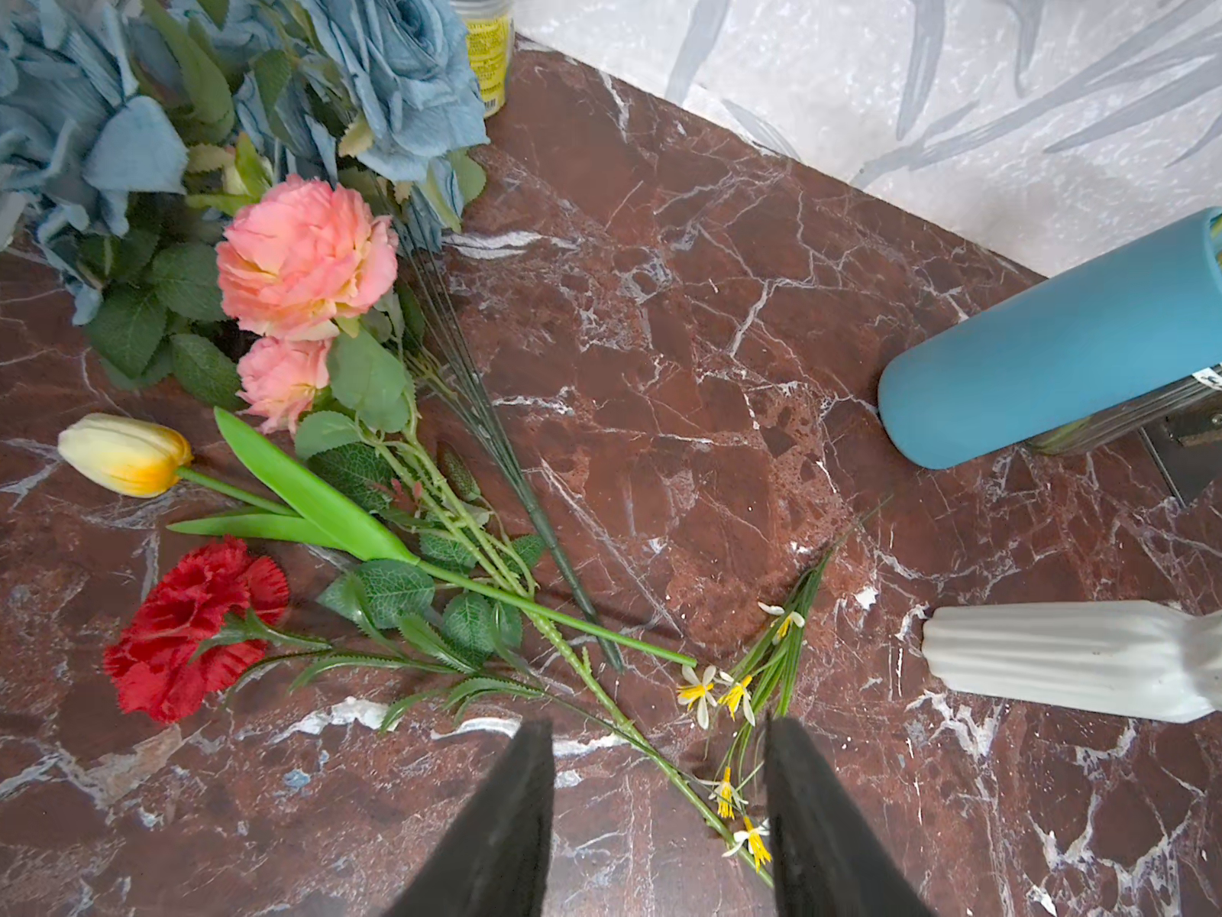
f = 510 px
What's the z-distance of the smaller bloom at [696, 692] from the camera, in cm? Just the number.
31.4
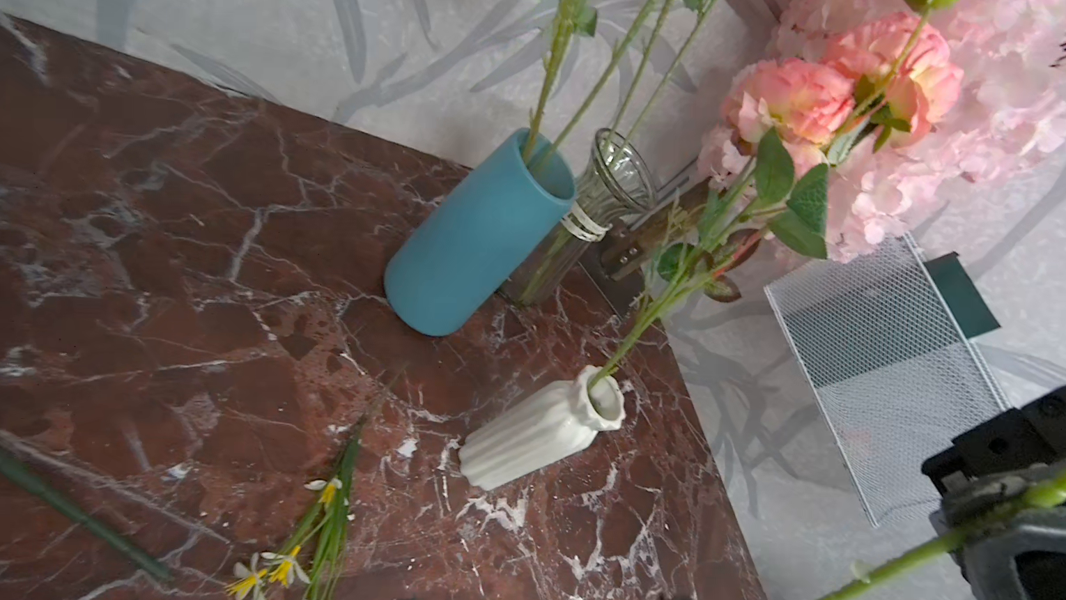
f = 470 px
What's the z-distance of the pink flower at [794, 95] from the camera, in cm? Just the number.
25.9
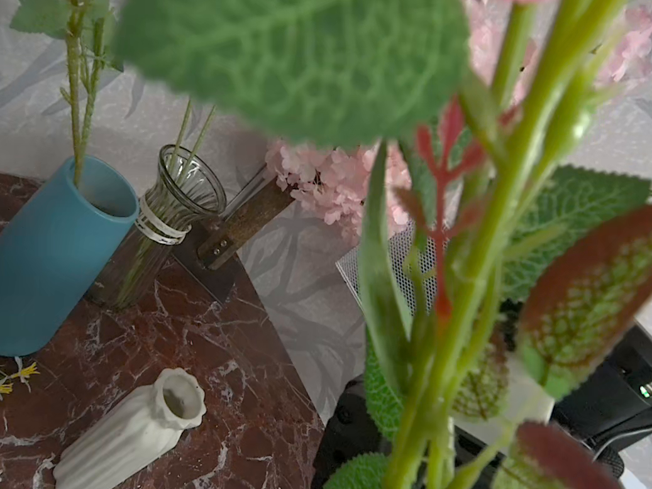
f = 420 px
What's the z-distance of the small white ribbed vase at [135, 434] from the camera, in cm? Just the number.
35.7
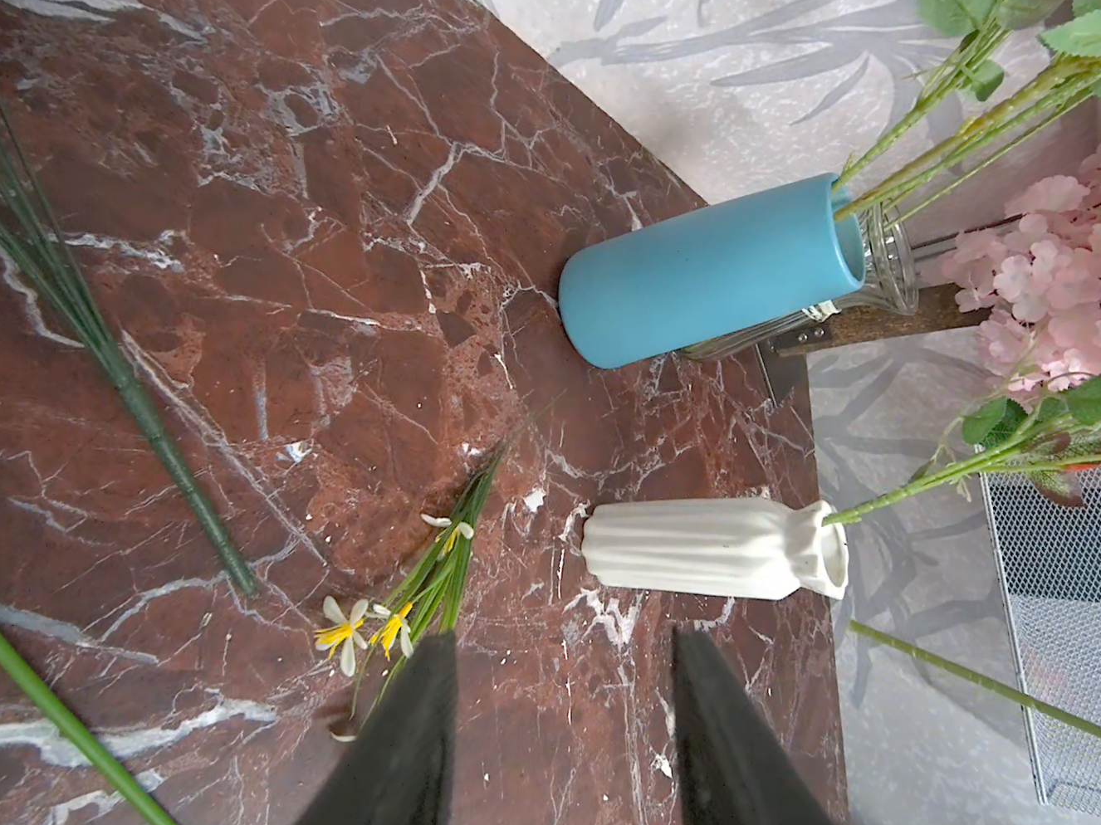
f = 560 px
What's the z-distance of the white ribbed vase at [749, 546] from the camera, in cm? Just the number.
34.4
